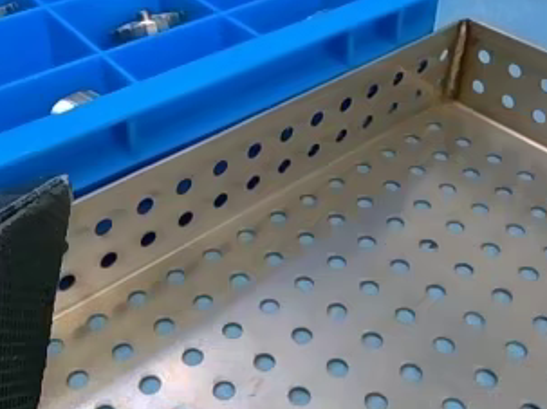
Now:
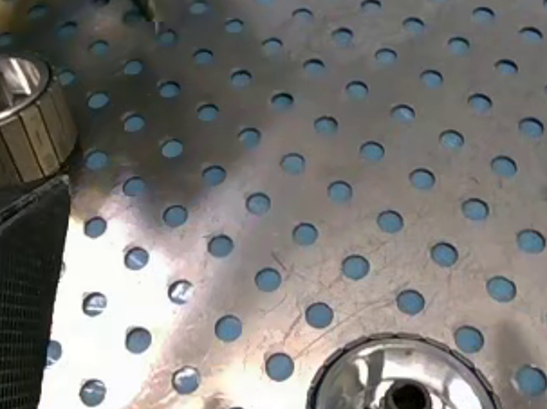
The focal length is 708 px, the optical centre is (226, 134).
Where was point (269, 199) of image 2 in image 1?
out of view
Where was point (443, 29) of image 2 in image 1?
out of view
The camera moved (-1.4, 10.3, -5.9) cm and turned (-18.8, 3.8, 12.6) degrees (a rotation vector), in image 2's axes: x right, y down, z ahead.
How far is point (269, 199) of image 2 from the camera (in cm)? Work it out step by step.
Same point in image 1: out of view, so can't triangulate
Depth ≈ 19.2 cm
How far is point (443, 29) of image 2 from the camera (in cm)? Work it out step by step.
Same point in image 1: out of view, so can't triangulate
Depth ≈ 21.9 cm
